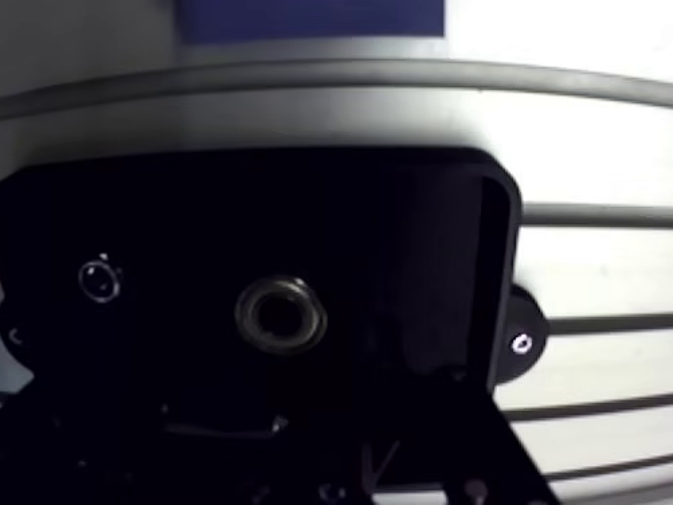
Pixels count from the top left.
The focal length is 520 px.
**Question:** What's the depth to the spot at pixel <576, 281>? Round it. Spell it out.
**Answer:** Nineteen centimetres.

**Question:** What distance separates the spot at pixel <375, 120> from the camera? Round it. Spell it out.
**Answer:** Seventeen centimetres.

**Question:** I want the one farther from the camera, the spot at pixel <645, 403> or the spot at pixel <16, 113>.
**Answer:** The spot at pixel <645, 403>.

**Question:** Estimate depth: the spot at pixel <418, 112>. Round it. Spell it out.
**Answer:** Seventeen centimetres.

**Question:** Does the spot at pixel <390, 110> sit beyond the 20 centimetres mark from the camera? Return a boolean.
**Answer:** False

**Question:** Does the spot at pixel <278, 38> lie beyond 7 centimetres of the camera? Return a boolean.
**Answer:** True

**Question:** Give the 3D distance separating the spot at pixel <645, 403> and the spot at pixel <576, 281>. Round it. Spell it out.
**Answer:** Nine centimetres.

